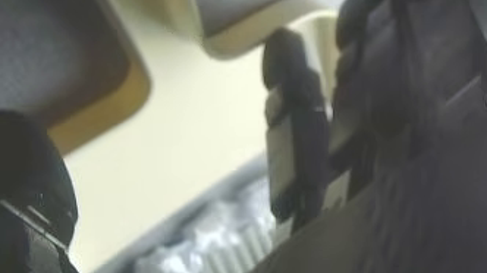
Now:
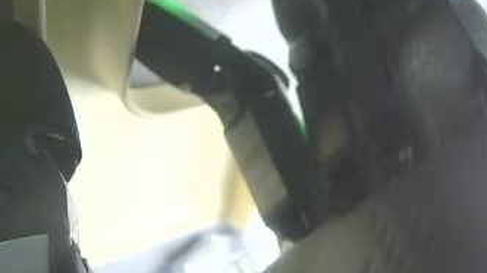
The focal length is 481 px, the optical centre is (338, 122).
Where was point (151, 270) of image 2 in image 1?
[165, 235]
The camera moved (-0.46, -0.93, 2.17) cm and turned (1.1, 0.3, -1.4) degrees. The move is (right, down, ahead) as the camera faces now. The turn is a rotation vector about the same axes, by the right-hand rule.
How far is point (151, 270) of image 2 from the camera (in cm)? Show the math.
Same point in image 1: (165, 235)
Lens distortion: small
With the camera's turn undone = (165, 235) rotated by (-1.1, -0.3, 1.4) degrees = (158, 241)
Parallax in y = 241 - 270 = -29 px
Pixels from centre = 241 - 122 = 119 px
Depth = (focal length * move down - pixels from centre * move ahead) / parallax = (481 * (-0.93) - 119 * 2.17) / (-29) = (-447.33 - 258.23) / (-29) = -705.56 / (-29) = 24.3 cm
